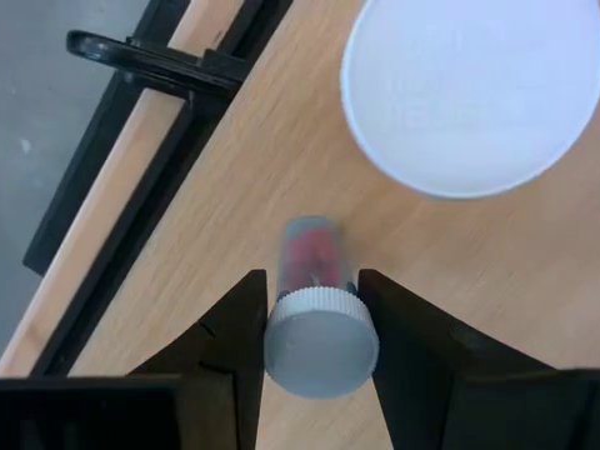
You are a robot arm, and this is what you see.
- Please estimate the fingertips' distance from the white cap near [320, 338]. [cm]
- 2.7 cm from the fingertips.
